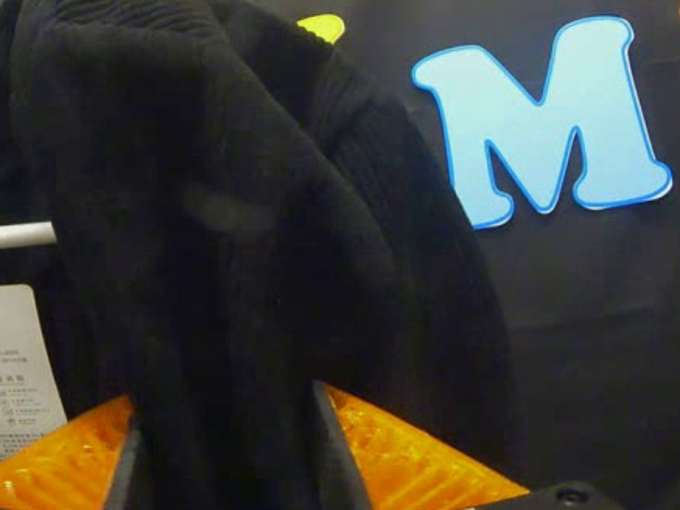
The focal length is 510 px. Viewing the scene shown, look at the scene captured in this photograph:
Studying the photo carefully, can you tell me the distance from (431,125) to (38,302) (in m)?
0.643

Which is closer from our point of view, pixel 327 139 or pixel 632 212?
pixel 327 139

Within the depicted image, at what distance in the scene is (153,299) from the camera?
11.4 centimetres

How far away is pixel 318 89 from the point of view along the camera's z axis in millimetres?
144

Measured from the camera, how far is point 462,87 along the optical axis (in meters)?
0.676

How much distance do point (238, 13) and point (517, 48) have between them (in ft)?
2.111

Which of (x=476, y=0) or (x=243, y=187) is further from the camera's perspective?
(x=476, y=0)

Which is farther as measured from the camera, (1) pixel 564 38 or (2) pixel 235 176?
(1) pixel 564 38

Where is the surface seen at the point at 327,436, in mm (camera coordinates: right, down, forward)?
(-1, 51, 117)

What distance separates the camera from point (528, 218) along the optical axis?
2.218ft

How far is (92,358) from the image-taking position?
149mm

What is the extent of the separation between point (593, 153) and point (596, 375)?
36.5 centimetres

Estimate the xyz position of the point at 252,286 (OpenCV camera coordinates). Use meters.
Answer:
(-0.021, 0.009, 0.122)

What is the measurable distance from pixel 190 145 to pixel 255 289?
0.044 meters

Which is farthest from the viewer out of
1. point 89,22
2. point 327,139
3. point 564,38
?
point 564,38

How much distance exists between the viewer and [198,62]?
110 mm

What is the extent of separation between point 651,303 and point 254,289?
0.719 meters

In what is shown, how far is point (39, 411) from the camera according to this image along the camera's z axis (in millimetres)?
150

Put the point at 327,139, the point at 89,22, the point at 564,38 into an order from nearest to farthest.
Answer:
the point at 89,22 < the point at 327,139 < the point at 564,38

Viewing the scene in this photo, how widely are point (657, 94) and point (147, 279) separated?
2.479 ft

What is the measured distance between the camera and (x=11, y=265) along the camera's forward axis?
137mm

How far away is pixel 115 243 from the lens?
0.109 metres

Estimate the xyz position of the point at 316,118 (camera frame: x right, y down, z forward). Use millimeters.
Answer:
(-6, -45, 142)
